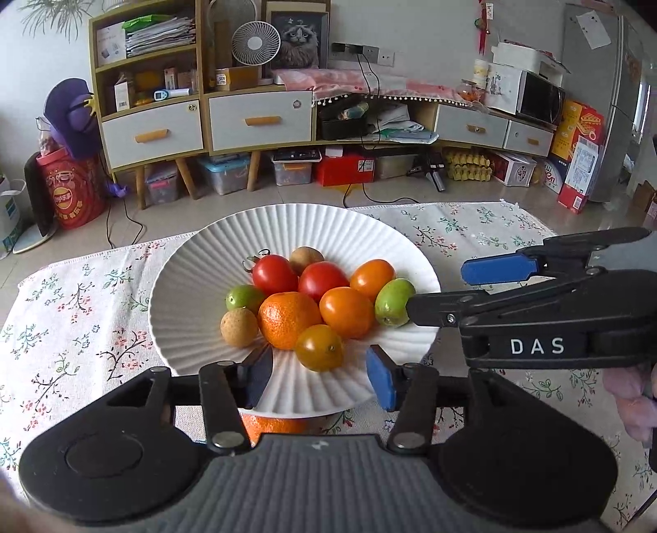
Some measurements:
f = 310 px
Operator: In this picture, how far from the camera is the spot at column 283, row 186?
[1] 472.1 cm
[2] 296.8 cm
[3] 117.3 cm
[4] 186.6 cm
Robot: 3
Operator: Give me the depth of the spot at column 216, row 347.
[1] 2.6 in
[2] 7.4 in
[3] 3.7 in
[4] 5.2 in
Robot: 2
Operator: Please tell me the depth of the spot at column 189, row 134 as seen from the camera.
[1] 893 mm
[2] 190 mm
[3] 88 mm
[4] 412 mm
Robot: 1
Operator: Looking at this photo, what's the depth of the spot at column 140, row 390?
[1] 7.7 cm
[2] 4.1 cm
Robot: 1
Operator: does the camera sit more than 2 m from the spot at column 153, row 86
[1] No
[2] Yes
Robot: 1
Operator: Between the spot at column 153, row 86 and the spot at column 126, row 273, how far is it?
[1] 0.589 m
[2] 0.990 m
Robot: 2
